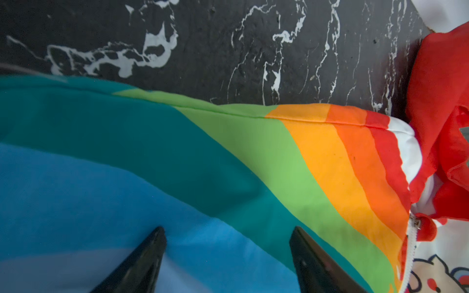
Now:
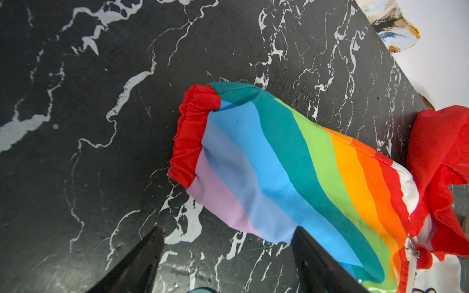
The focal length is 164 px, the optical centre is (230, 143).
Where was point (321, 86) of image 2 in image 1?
[284, 34]
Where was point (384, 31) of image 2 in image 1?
out of view
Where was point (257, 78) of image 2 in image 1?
[150, 36]
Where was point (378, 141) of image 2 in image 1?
[375, 104]
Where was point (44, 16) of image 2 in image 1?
out of view
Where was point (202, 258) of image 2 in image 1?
out of view
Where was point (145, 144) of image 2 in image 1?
out of view
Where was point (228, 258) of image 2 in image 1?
out of view
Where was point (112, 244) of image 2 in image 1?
out of view
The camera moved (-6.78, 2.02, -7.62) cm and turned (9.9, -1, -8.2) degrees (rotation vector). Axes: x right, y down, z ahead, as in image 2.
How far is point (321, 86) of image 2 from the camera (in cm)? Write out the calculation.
In image 1: (284, 34)
Lens distortion: small, but non-square pixels can throw off triangulation
Estimated depth: about 22.9 cm
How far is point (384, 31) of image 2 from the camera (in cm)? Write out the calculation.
In image 1: out of view, so can't triangulate
Estimated depth: about 33.9 cm
